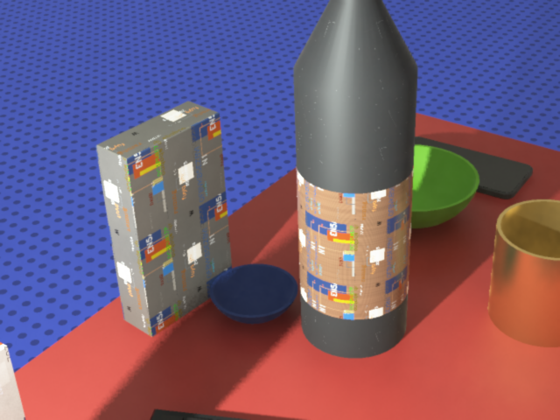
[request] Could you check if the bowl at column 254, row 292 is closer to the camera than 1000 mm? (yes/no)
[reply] Yes.
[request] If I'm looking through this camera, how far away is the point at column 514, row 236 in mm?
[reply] Around 790 mm.
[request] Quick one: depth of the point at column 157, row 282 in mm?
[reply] I'd say 761 mm.
